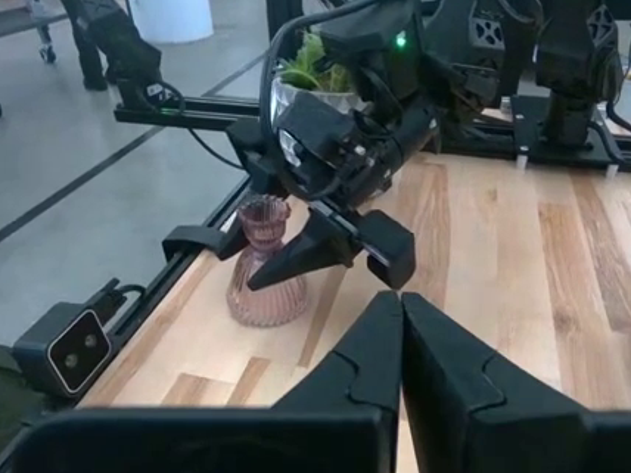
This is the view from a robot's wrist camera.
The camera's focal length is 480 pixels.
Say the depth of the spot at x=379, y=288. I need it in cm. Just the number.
41.3

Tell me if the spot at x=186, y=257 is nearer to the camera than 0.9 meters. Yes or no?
yes

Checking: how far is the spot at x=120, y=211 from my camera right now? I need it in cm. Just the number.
214.2

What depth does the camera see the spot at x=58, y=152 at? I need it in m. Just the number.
2.663

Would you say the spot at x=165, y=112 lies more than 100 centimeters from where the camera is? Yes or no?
no

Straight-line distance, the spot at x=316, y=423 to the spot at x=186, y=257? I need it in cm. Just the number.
44.6

